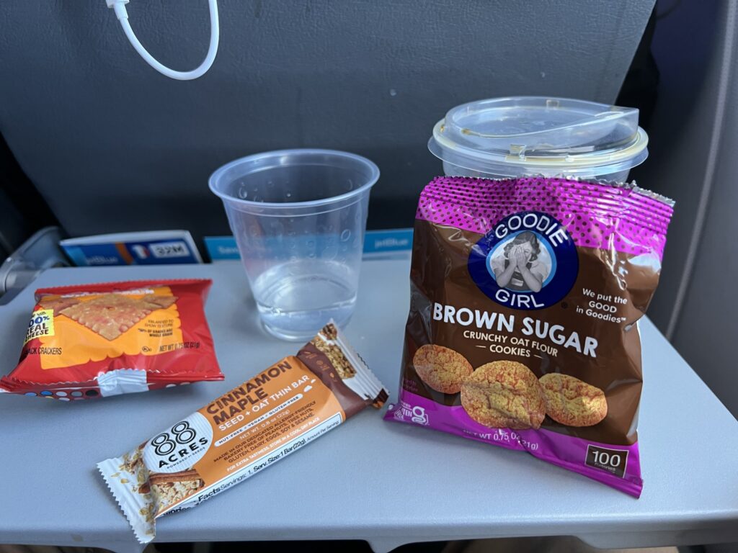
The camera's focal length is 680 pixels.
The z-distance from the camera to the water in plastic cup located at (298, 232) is 14.5 in.
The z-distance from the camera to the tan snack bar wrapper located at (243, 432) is 11.9 in.
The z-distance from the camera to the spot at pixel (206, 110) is 15.2 in.
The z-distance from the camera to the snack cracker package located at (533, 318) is 11.0 in.
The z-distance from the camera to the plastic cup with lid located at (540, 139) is 12.3 in.
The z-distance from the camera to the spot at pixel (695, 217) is 15.9 in.
